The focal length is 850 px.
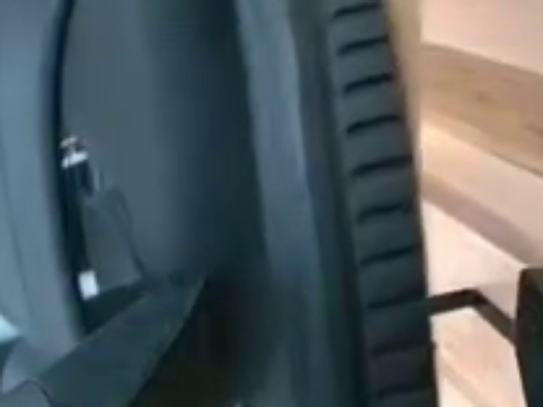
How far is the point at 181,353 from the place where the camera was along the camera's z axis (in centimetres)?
8.7

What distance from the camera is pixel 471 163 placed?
0.389 m

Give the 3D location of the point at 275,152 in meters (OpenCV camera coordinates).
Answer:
(0.001, -0.006, 0.104)

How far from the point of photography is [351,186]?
0.333 feet

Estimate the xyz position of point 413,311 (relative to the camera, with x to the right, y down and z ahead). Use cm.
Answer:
(1.7, 1.3, 10.4)

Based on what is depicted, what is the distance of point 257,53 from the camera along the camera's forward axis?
0.342 ft

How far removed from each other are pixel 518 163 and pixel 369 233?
0.268 m

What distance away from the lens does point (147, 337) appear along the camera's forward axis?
3.34 inches

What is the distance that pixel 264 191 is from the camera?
4.24 inches

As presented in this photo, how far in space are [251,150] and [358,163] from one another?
0.015m

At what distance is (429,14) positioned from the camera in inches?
15.80

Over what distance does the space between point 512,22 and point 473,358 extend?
0.172 meters

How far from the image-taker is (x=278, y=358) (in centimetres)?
11.2

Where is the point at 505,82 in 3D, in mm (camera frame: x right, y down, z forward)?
(98, -51, 350)

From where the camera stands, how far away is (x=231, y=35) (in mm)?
109
